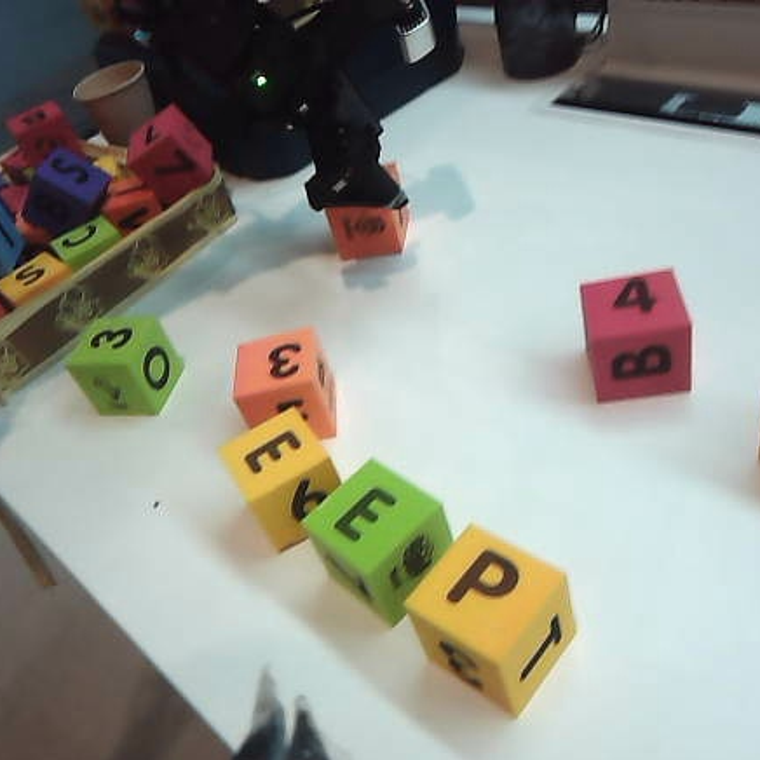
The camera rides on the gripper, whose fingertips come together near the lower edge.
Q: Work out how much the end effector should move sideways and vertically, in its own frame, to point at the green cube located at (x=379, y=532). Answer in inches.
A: You'd move 0.5 in to the right and 6.3 in down.
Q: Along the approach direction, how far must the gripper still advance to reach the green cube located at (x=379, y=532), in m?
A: Approx. 0.226 m.
